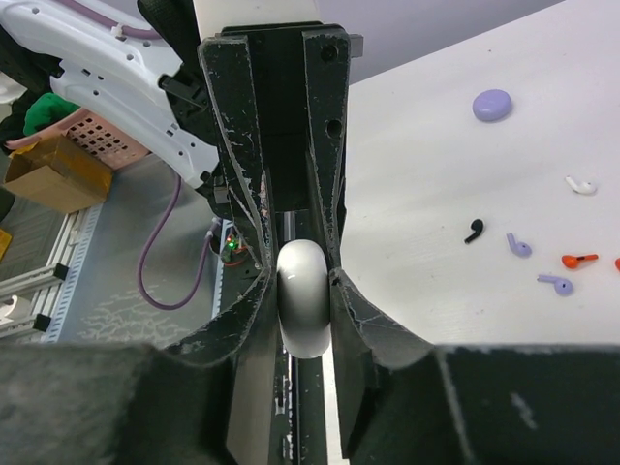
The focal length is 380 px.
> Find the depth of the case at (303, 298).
0.138 metres from the camera.
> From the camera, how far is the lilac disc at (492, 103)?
Its depth is about 0.519 metres.
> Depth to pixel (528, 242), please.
Roughly 0.425 metres.
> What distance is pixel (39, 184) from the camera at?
Maybe 0.767 metres.
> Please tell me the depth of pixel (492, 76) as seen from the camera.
Roughly 0.567 metres from the viewpoint.
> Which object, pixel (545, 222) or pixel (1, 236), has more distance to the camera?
Pixel (1, 236) is the more distant one.
